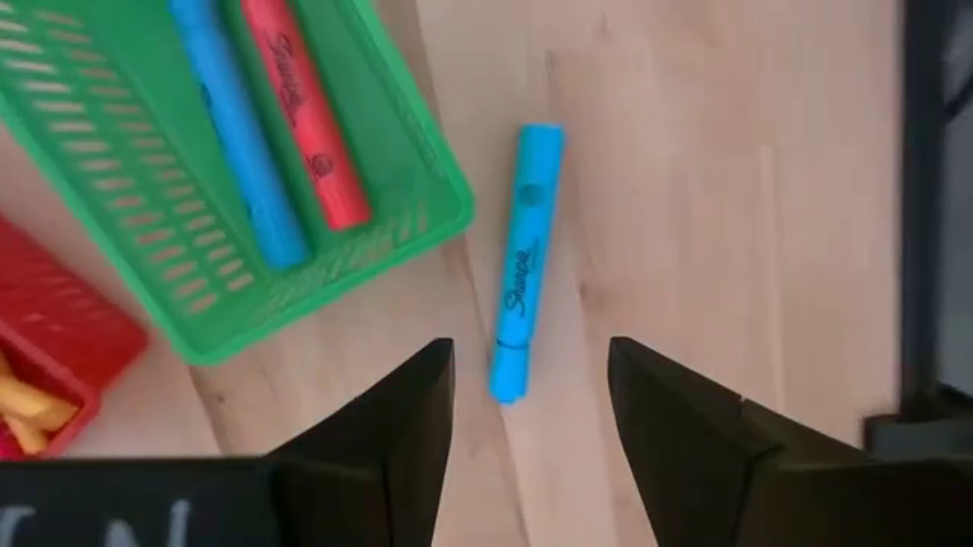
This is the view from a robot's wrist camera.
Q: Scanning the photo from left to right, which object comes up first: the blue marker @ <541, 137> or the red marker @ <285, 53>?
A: the red marker
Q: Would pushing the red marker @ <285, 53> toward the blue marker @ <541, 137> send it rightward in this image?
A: yes
